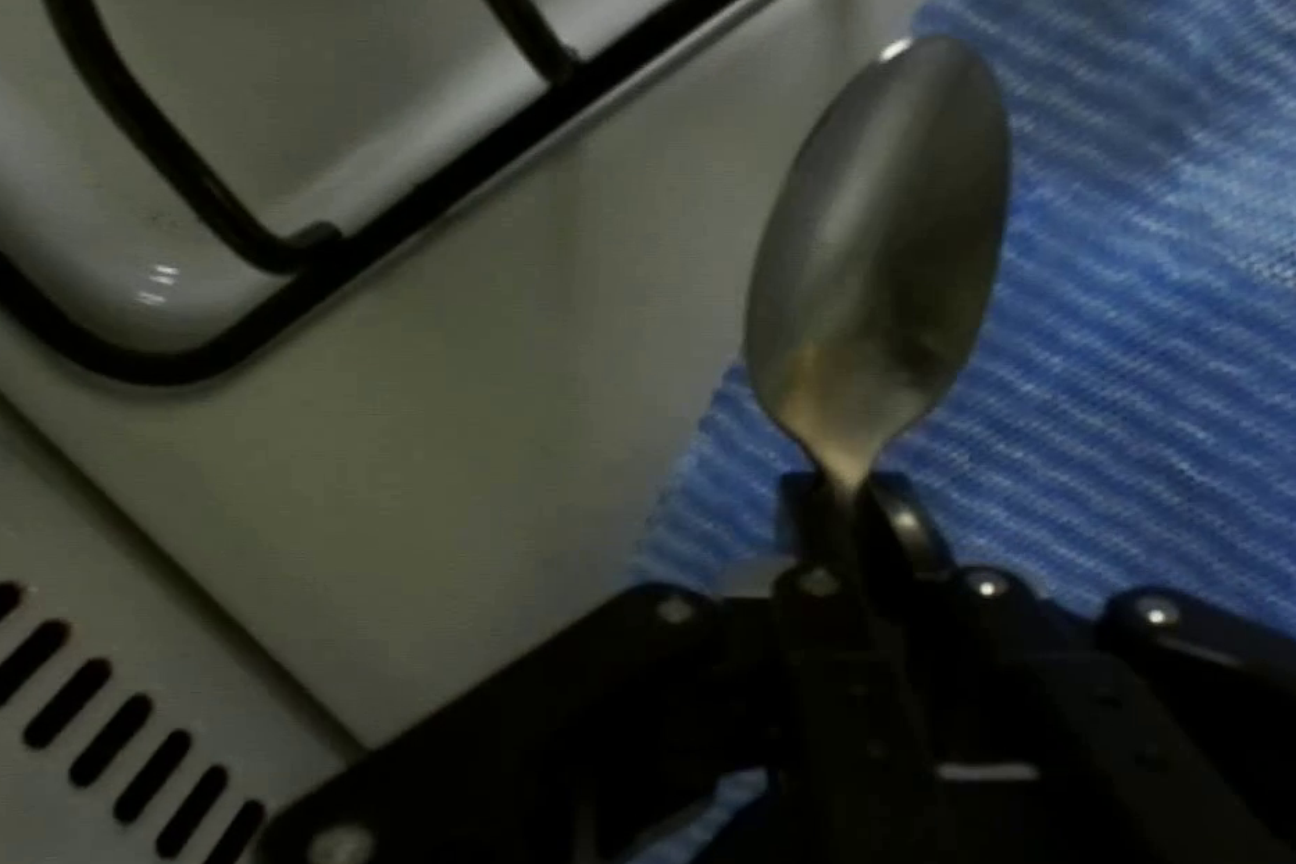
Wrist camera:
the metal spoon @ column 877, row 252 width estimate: 4 centimeters
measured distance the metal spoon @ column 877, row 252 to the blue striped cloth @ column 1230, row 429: 8 centimeters
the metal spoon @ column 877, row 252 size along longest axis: 7 centimeters
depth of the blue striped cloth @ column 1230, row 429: 19 centimeters
